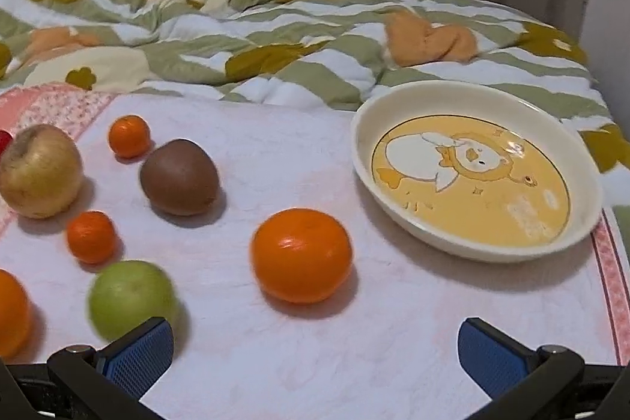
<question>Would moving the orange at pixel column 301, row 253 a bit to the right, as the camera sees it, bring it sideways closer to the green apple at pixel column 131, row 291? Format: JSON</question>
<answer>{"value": "no"}</answer>
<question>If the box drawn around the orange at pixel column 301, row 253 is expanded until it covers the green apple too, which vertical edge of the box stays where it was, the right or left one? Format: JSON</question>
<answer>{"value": "right"}</answer>
